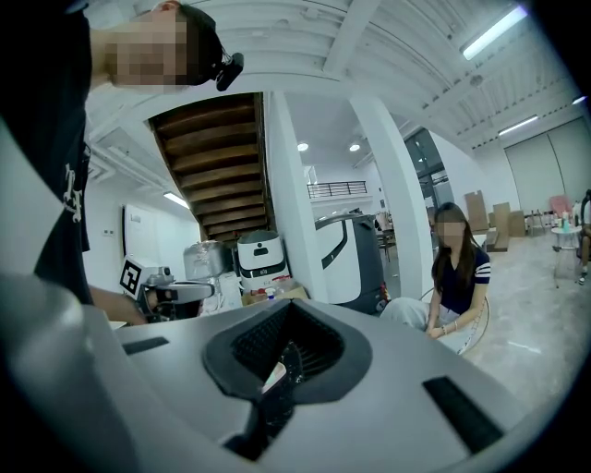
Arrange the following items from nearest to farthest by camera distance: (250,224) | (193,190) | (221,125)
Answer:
(221,125) → (193,190) → (250,224)

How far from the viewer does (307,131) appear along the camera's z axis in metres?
5.106

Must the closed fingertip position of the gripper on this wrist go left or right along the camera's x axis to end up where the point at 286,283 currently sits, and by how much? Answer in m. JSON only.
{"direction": "left", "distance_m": 0.073}

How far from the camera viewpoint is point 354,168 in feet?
23.411

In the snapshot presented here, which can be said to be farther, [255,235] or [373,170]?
[373,170]

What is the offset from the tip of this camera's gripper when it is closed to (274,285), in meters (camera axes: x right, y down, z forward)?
(-0.195, 0.493, 1.248)

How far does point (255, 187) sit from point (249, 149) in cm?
59.9

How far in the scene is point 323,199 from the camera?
6591 millimetres

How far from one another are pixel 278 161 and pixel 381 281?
1646 mm

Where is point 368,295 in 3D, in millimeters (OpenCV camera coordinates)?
(721, 613, 1195)

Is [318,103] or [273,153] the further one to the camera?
[318,103]

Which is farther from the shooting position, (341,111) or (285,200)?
(341,111)

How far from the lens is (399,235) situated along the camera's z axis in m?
1.059

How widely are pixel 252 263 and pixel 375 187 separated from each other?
811.8 cm

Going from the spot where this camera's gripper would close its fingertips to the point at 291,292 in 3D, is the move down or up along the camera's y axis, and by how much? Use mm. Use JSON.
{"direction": "down", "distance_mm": 402}

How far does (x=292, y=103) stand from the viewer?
3.607 metres

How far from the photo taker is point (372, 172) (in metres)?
7.085

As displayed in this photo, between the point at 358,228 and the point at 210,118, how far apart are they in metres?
2.002

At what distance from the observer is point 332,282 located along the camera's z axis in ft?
4.038

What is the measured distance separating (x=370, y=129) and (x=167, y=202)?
4409 mm

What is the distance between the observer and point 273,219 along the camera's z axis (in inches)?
106.87

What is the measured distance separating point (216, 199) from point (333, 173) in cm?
630.4

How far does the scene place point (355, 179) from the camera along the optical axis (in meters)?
7.102

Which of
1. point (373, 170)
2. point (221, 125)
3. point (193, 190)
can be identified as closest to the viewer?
point (221, 125)

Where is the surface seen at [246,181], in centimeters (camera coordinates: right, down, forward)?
(-75.6, -78.9, 204.3)

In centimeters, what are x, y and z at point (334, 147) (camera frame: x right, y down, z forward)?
(205.8, -435.1, 638.2)

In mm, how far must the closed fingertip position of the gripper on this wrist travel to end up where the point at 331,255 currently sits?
1213
